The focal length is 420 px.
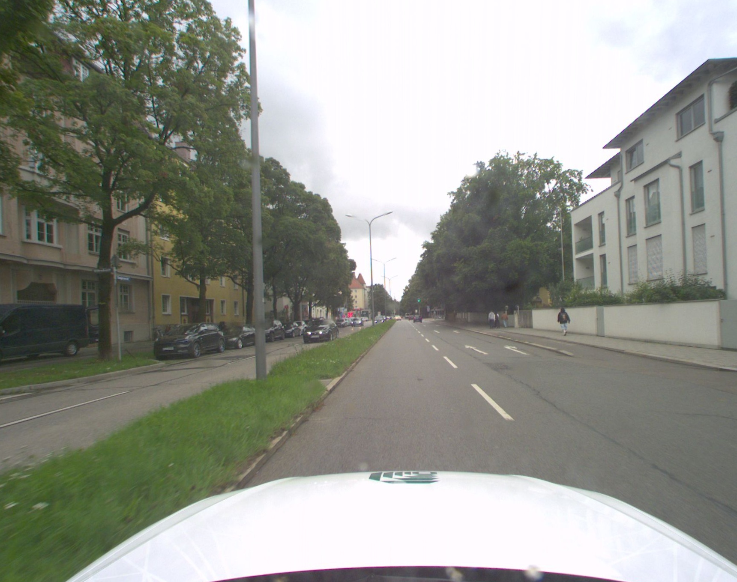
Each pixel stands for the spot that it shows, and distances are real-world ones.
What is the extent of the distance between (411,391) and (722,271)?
17186mm

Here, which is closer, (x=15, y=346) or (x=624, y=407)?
(x=624, y=407)

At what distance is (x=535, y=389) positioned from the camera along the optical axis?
8.02m

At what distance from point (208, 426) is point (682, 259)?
22703 mm

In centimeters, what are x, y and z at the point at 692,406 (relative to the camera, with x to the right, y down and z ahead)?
(517, 180, 615)

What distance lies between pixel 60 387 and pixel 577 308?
24.1m

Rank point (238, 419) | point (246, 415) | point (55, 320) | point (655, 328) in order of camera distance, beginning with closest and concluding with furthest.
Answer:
point (238, 419)
point (246, 415)
point (655, 328)
point (55, 320)

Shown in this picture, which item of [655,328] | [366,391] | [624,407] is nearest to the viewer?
[624,407]

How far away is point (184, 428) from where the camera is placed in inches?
172

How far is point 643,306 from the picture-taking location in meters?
17.2

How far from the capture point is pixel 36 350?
18589 mm

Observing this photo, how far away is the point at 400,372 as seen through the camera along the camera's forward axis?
11.1m

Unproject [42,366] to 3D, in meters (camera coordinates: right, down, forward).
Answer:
(-12.70, 2.98, 17.20)

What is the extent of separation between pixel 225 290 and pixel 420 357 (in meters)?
37.1

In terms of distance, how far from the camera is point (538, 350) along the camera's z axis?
56.0ft

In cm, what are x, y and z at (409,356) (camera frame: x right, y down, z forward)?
(159, 240, 1508)

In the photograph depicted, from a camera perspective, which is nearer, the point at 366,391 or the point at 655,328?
the point at 366,391

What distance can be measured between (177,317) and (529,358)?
32.1 metres

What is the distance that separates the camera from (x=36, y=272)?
23.9 meters

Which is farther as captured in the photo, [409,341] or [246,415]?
[409,341]

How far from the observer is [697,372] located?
32.7 feet

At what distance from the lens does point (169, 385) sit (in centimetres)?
1107

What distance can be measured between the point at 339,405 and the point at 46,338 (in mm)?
17887
